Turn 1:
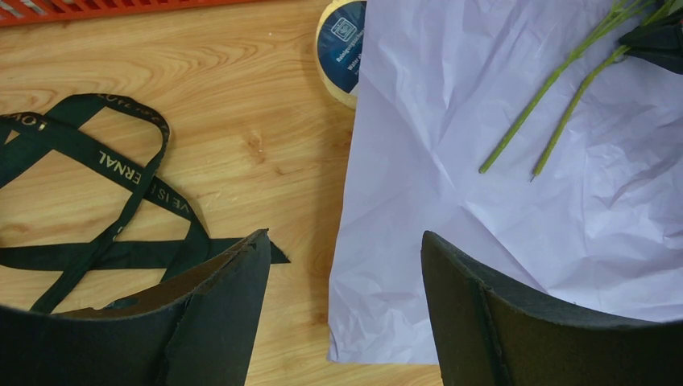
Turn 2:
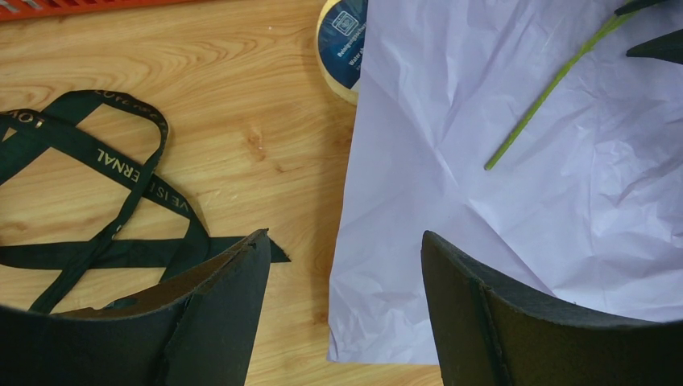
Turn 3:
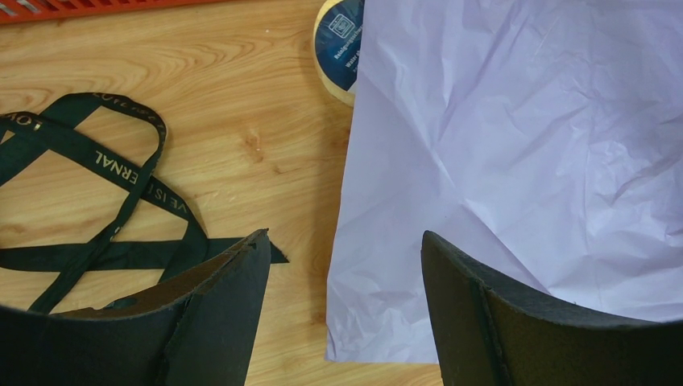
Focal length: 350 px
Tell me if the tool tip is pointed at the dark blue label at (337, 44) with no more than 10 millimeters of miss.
No

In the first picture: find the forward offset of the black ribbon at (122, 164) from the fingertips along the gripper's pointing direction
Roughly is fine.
About 135 millimeters

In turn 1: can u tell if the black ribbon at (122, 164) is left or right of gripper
Left

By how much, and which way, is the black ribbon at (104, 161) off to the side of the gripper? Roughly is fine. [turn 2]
Left: 214 millimeters

